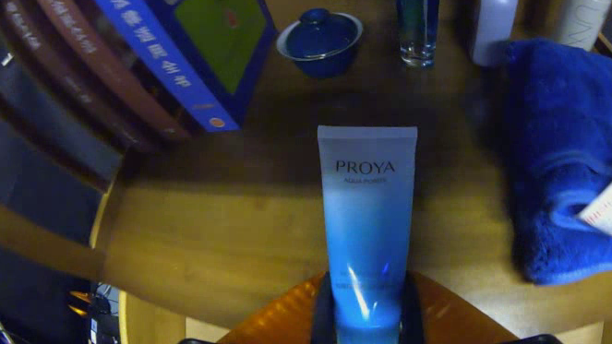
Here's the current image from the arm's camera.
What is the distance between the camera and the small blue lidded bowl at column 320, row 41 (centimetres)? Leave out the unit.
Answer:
25.0
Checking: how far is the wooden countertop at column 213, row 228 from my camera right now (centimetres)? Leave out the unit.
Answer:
24.3
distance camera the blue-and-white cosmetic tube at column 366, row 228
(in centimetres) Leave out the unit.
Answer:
10.4
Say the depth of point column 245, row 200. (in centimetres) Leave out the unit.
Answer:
24.9
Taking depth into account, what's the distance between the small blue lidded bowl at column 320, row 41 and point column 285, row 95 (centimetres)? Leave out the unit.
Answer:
7.3
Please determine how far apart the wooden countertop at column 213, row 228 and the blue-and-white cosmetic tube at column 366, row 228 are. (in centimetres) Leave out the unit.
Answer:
17.4
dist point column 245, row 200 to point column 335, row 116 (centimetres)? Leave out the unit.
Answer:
11.6
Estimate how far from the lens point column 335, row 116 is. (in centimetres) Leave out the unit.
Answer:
26.8
